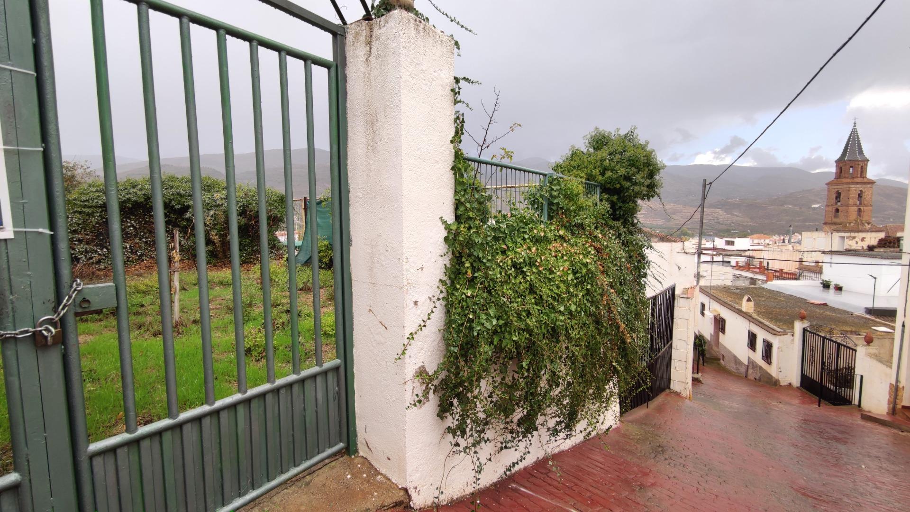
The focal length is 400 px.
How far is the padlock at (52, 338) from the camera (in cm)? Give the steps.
Opposite edges: (33, 335), (63, 335)
Actual size ≈ 12.5 cm
Size in pixels = 63 − 33 = 30 px
Depth = focal length × actual size ÷ size in pixels = 400 × 12.5 ÷ 30 = 166.7 cm
